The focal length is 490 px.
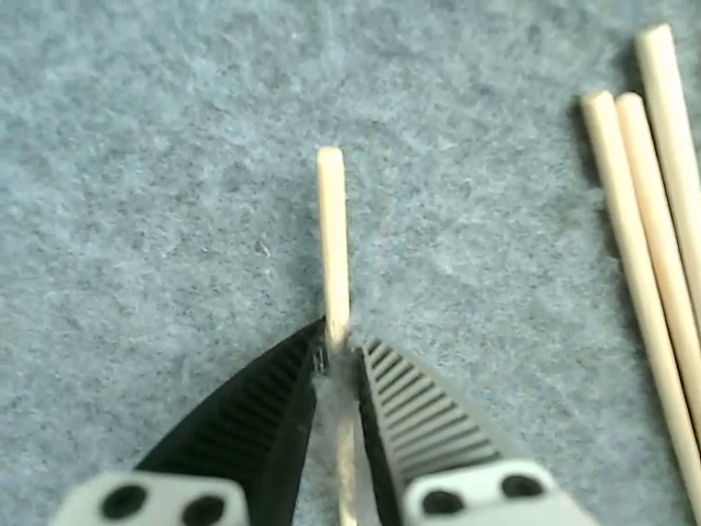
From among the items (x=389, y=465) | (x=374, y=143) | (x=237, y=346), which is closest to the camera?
(x=389, y=465)

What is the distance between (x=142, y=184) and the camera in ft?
0.39

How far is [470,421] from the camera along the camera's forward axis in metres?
0.09

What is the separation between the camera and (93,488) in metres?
0.07

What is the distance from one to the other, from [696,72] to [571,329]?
2.54 inches

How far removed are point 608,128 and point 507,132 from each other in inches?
0.77

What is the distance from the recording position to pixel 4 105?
0.11 meters

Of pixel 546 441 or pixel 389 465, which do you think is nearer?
pixel 389 465

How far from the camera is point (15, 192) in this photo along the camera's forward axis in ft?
0.40

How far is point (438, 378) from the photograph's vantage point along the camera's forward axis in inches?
4.13

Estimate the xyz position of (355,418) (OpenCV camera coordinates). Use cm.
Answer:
(0.1, 4.4, 14.0)

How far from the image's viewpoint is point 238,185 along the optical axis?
0.12 meters

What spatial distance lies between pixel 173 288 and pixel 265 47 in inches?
2.59

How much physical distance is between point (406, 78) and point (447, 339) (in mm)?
68

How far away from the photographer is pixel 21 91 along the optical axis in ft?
0.36

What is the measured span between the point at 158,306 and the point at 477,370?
0.09 m

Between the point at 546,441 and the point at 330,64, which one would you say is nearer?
the point at 330,64

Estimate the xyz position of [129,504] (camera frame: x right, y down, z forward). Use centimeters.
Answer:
(-3.3, 3.6, 7.4)

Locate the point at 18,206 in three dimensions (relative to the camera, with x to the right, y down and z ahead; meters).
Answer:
(-0.082, -0.014, 0.123)

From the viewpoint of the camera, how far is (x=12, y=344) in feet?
0.47

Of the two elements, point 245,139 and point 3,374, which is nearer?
point 245,139

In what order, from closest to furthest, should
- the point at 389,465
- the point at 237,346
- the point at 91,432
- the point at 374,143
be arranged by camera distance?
the point at 389,465 < the point at 374,143 < the point at 237,346 < the point at 91,432

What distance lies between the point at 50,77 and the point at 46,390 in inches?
3.77
